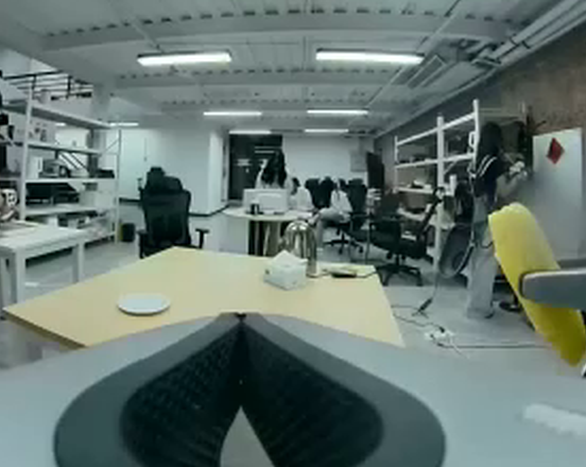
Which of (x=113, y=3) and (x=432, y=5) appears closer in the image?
(x=113, y=3)

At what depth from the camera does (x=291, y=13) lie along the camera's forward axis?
2.773 m

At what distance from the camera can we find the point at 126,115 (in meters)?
5.067

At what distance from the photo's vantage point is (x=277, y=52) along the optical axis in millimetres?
3814

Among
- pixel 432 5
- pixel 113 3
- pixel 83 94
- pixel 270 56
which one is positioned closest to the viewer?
pixel 113 3

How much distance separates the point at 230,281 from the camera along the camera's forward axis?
3.895 ft

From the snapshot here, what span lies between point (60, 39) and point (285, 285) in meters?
4.055

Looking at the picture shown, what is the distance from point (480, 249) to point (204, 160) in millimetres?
4410

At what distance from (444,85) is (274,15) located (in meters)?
3.326

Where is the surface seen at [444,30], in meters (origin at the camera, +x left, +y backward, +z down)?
(-1.678, -2.829, -2.007)

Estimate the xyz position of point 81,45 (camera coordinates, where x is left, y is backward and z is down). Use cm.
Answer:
(246.9, -279.8, -216.8)

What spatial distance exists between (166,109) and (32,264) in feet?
11.094

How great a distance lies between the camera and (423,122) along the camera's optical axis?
5464 mm

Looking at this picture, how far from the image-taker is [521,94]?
3.175 m

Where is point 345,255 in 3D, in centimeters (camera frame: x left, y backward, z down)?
(-75.3, -474.5, 32.9)

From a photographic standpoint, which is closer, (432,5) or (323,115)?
(432,5)

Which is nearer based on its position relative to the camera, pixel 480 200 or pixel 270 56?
pixel 480 200

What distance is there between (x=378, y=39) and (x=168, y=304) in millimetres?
3928

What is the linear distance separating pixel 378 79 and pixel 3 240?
5041mm

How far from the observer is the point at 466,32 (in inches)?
111.48

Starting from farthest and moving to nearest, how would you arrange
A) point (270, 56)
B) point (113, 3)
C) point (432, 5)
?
point (270, 56) > point (432, 5) > point (113, 3)

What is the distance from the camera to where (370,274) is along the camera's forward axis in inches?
52.96

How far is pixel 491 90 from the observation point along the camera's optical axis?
381.5 cm
